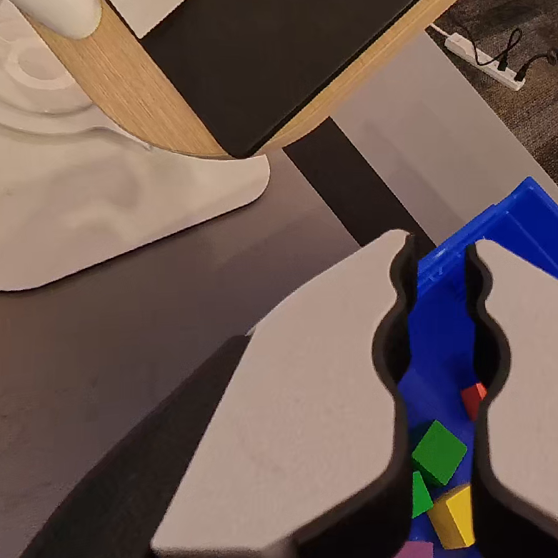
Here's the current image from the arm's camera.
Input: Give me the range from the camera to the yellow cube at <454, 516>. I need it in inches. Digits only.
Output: 11.0
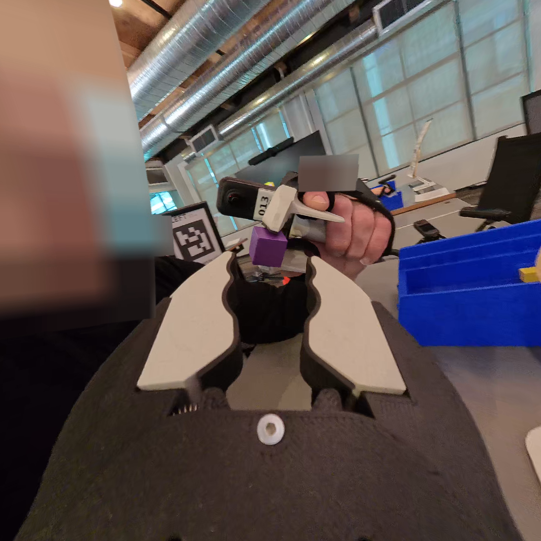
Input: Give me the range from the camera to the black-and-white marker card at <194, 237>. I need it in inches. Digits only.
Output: 38.1
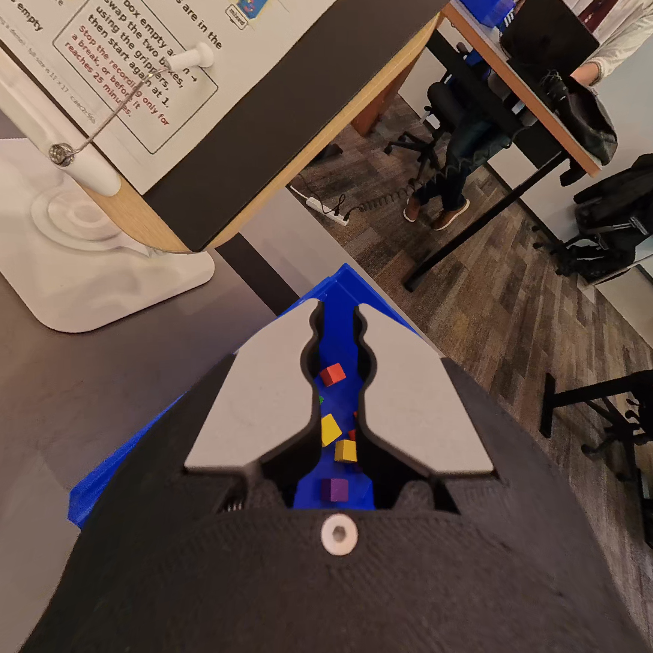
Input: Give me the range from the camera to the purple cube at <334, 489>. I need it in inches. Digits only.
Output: 11.9
